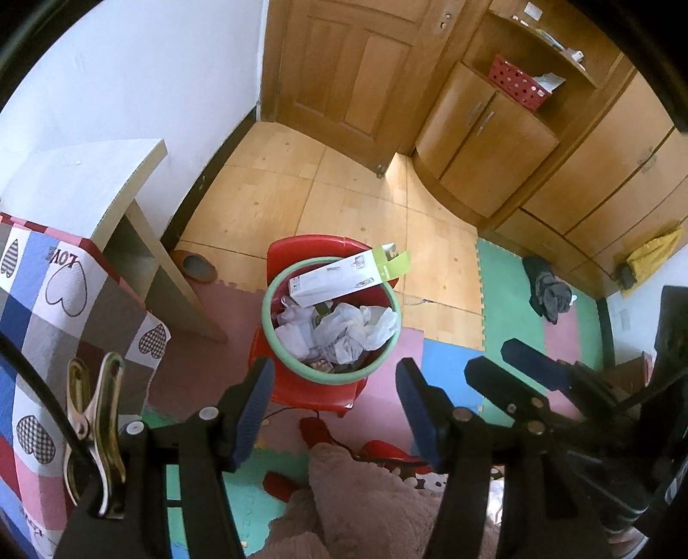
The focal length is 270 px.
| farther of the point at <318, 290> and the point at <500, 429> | the point at <318, 290> |
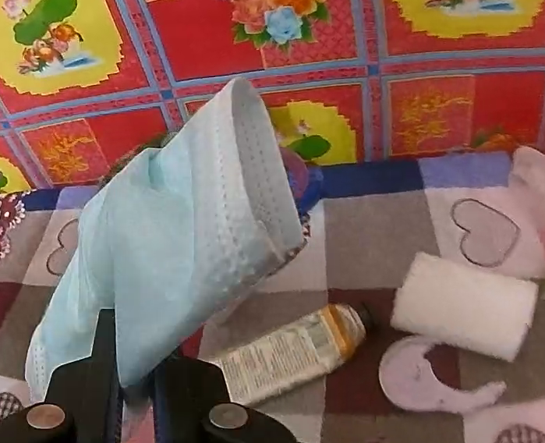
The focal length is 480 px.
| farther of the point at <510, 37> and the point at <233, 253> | the point at <510, 37> |
